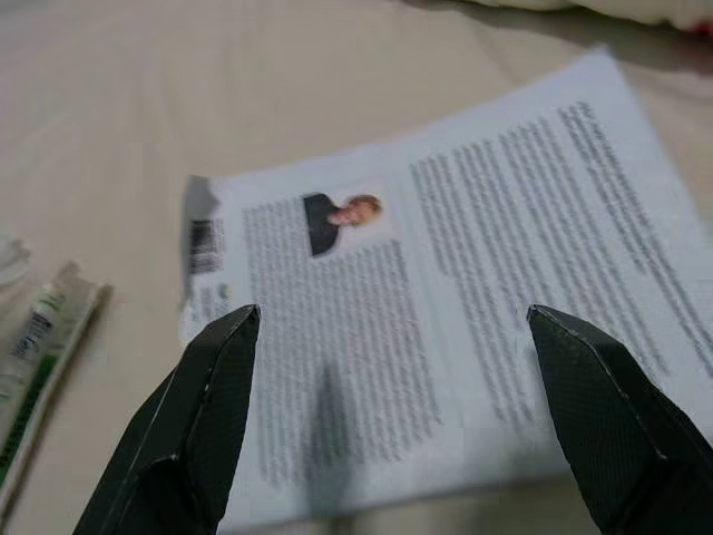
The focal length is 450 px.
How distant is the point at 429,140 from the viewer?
20.9 centimetres

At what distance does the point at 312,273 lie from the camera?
0.190 metres

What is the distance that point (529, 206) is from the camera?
0.173 meters

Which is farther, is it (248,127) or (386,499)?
(248,127)

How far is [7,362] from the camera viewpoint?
0.195 metres

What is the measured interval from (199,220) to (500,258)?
0.477 ft

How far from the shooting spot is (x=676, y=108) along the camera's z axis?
0.594ft

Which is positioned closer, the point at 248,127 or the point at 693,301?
the point at 693,301

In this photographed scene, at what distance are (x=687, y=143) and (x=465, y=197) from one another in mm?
83

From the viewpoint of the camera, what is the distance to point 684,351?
131 millimetres

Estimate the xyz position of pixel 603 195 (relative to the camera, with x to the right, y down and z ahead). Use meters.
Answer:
(0.089, -0.024, 0.164)

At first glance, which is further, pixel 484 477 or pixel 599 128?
pixel 599 128

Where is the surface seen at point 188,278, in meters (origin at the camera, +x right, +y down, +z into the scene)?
(-0.078, 0.008, 0.208)

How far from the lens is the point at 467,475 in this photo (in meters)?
0.135

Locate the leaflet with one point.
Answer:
(345, 323)

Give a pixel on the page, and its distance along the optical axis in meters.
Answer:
(423, 323), 0.163 meters

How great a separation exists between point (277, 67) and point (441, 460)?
0.907ft

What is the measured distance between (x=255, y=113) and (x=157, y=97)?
4.22 inches

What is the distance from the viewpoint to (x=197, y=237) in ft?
0.719
